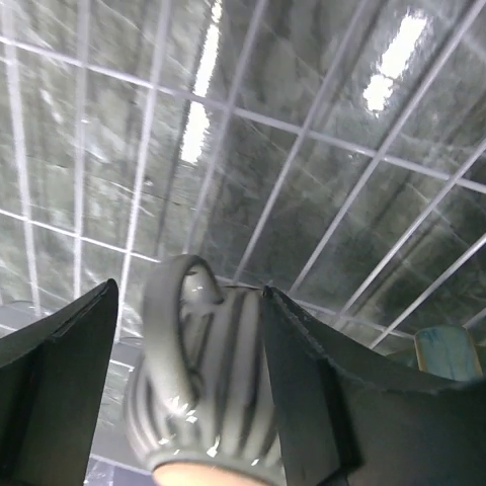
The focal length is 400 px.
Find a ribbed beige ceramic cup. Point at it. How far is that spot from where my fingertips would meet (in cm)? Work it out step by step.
Where the fingertips would meet: pixel (189, 292), depth ≈ 14.9 cm
Ribbed beige ceramic cup: pixel (201, 389), depth ≈ 14.1 cm
Ahead = object depth − fingertip depth = 14.1 − 14.9 = -0.8 cm
Right of the fingertips ≈ 0.5 cm
Down from the fingertips ≈ 3.4 cm
Distance = √(ahead² + right² + down²) = √((-0.8)² + 0.5² + 3.4²) = 3.5 cm
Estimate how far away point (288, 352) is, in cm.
10.3
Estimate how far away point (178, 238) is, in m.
0.241
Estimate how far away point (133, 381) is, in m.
0.172
